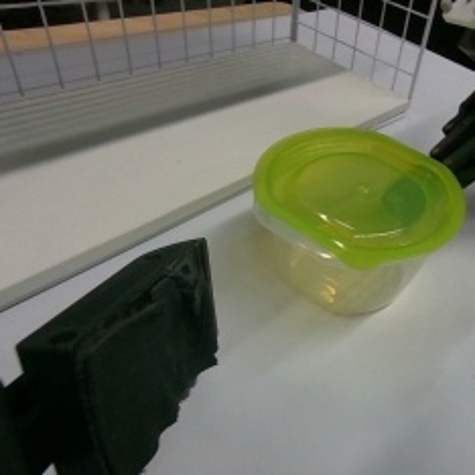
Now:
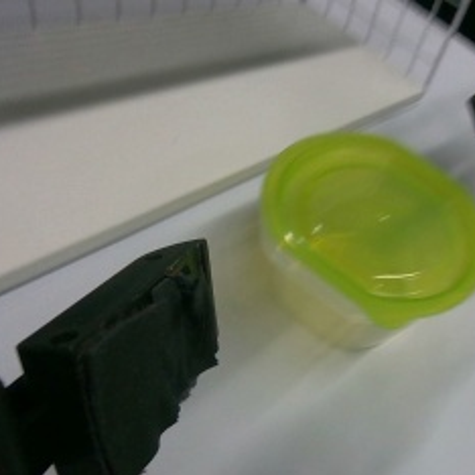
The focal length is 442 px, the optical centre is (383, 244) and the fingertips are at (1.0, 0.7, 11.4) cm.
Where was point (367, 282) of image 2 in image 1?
[355, 239]
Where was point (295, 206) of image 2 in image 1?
[284, 190]
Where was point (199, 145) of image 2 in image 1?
[204, 162]
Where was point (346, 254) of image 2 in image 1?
[334, 221]
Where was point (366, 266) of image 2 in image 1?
[354, 228]
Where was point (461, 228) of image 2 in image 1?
[437, 189]
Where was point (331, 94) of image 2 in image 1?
[322, 111]
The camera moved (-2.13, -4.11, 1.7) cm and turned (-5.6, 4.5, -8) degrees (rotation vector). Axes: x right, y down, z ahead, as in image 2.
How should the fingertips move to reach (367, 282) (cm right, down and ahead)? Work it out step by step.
In image 1: (355, 239)
Lens distortion: small
Without the rotation = (355, 239) rotated by (5.6, -4.5, 8) degrees = (324, 189)
Shift in y = 189 - 282 = -93 px
Pixels from centre = 189 - 244 = -55 px
Depth = (focal length × move down - pixels from centre × move ahead) / shift = (442 × (-4.11) - (-55) × 1.7) / (-93) = (-1816.62 - (-93.5)) / (-93) = -1723.12 / (-93) = 18.5 cm
Right of the camera = (x - centre x) × depth / focal length = (367 - 383) × 18.5 / 442 = -0.7 cm
Down from the camera = (y - centre y) × depth / focal length = (282 - 244) × 18.5 / 442 = 1.6 cm
Offset = (right, down, depth) - fingertips = (-0.7, 1.6, 18.5) - (1.0, 0.7, 11.4) = (-1.7, 0.9, 7.1) cm
Between the fingers? no
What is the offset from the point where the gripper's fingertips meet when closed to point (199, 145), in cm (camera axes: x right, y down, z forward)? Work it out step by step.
In image 1: (204, 162)
Lens distortion: small
Without the rotation = (204, 162) rotated by (5.6, -4.5, 8) degrees = (174, 84)
Shift in y = 84 - 145 = -61 px
Pixels from centre = 84 - 244 = -160 px
Depth = (focal length × move down - pixels from centre × move ahead) / shift = (442 × (-4.11) - (-160) × 1.7) / (-61) = (-1816.62 - (-272)) / (-61) = -1544.62 / (-61) = 25.3 cm
Right of the camera = (x - centre x) × depth / focal length = (199 - 383) × 25.3 / 442 = -10.5 cm
Down from the camera = (y - centre y) × depth / focal length = (145 - 244) × 25.3 / 442 = -5.7 cm
Offset = (right, down, depth) - fingertips = (-10.5, -5.7, 25.3) - (1.0, 0.7, 11.4) = (-11.5, -6.4, 13.9) cm
Between the fingers? no
